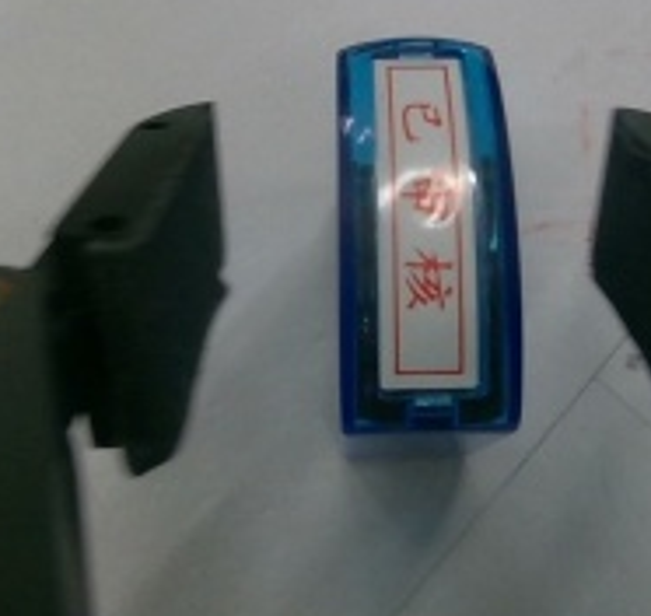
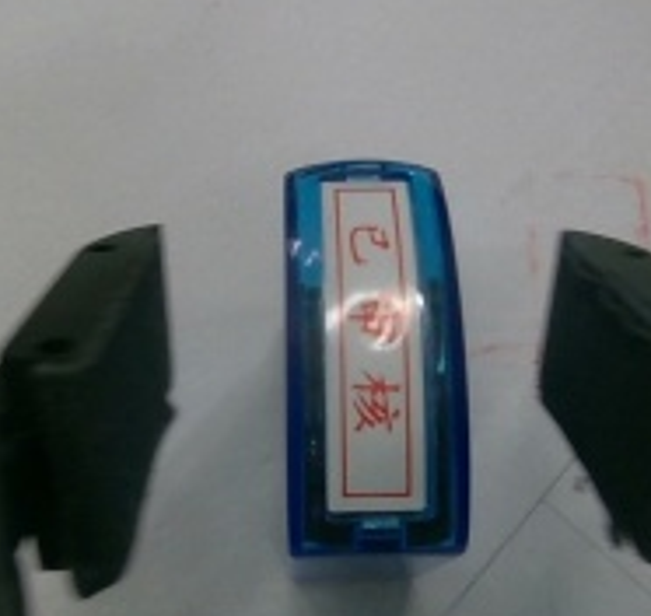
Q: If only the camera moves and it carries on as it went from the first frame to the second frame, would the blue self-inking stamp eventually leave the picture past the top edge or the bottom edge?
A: The bottom edge
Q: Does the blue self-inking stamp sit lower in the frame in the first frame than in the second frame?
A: No
